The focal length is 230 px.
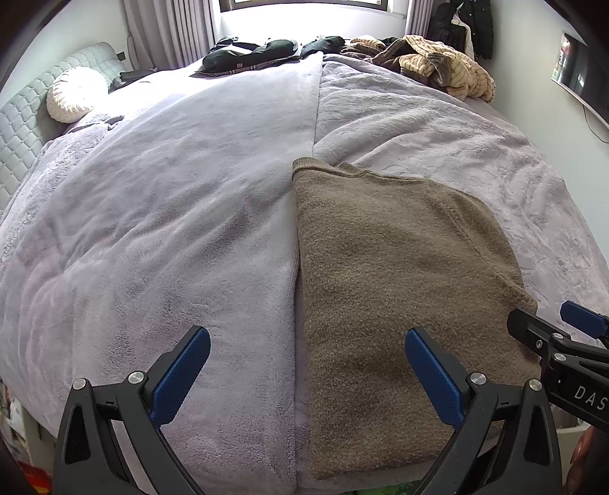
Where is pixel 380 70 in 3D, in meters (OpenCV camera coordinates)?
(0.237, -0.612, 0.545)

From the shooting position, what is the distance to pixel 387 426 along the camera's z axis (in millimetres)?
107

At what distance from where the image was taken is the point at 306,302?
0.546ft

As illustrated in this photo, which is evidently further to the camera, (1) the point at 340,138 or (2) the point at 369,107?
(2) the point at 369,107

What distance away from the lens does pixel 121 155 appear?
1.007 feet

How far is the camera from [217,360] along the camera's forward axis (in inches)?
6.53

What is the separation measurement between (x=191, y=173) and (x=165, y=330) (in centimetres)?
21.5

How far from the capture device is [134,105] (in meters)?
0.495

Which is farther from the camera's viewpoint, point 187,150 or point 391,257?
point 187,150

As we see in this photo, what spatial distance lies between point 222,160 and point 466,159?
0.417 meters

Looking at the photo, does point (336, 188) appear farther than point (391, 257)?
Yes

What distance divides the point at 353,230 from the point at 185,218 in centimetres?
18.4

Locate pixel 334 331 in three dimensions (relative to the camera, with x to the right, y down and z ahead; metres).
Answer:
(0.018, 0.045, 0.144)

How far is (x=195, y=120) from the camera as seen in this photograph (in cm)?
35.6

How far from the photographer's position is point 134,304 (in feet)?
0.560

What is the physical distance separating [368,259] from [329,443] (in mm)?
130

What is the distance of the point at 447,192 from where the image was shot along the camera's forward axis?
22.8cm

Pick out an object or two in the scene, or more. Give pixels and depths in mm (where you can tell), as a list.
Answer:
- brown knit sweater (400, 282): 161 mm
- round white cushion (76, 93)
- lavender plush blanket (171, 229): 227 mm
